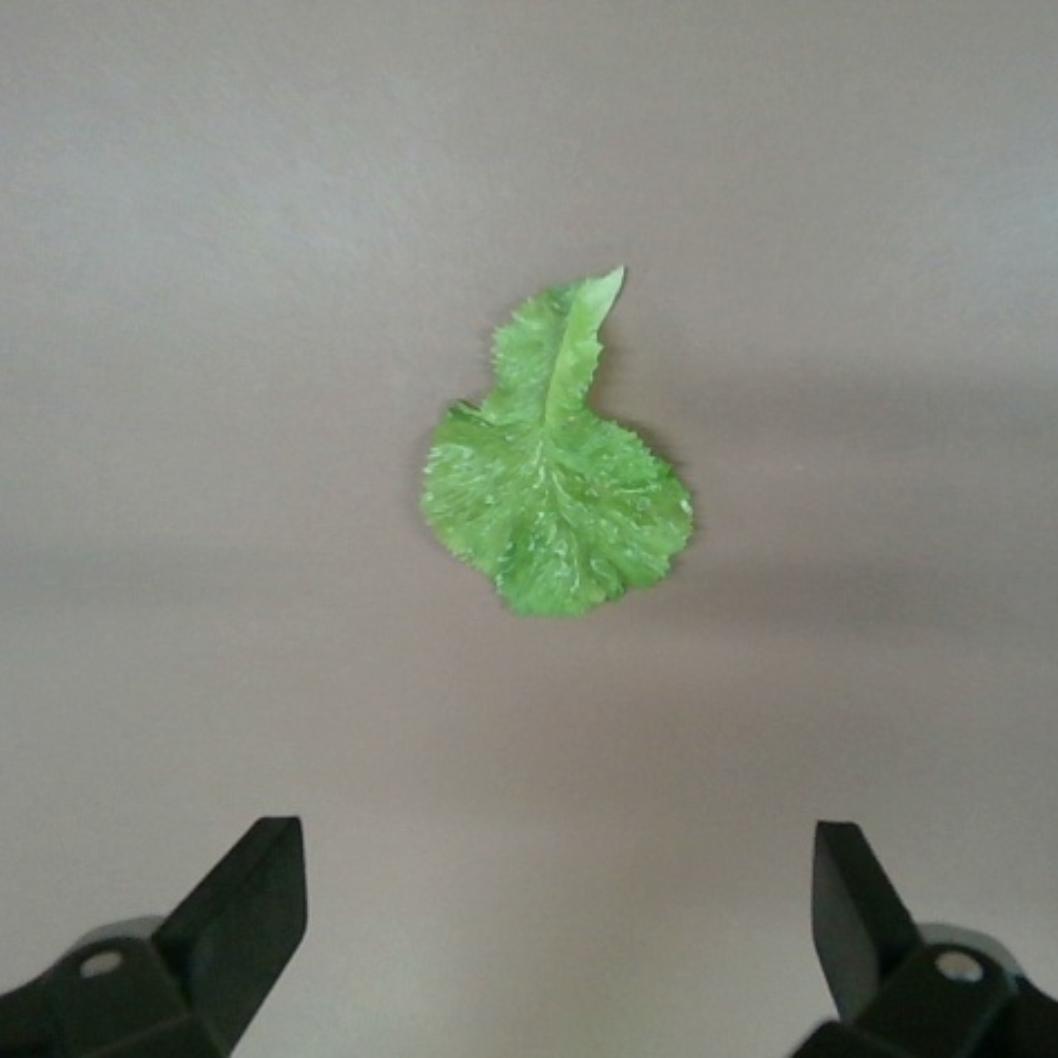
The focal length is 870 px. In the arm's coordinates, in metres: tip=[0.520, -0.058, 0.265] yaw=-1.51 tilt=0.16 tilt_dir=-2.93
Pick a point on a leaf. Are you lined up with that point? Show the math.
Leaf: at (549, 495)
Going straight down, the gripper lands at: (577, 538)
Gap right in the picture ≈ -0.014 m
Gap up in the picture ≈ 0.022 m
Picture right, in the arm's axes = (cos(yaw), sin(yaw)) = (cos(-1.51), sin(-1.51)) = (0.061, -0.998)
Picture up, in the arm's axes = (-sin(yaw), cos(yaw)) = (0.998, 0.061)
Move = gap right * picture right + gap up * picture up = -0.014 * (0.061, -0.998) + 0.022 * (0.998, 0.061) = (0.021, 0.015) m
Goal = tip + move = (0.520, -0.058) + (0.021, 0.015) = (0.541, -0.043) m
Distance to move = sqrt(0.021^2 + 0.015^2) = 0.026 m
Lined up (within 0.02 m)? 0.026 >= 0.02, so no
